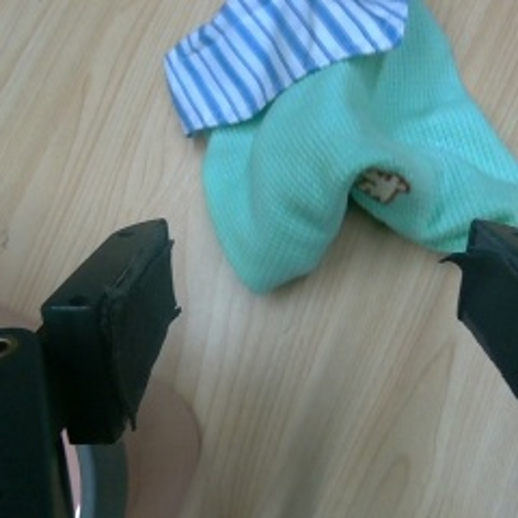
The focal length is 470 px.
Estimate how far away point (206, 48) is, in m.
0.23
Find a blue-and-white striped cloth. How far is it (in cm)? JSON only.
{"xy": [270, 39], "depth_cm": 20.9}
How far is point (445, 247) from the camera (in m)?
0.19
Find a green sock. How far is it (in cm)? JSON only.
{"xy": [374, 134], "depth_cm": 18.2}
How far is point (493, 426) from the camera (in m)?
0.18
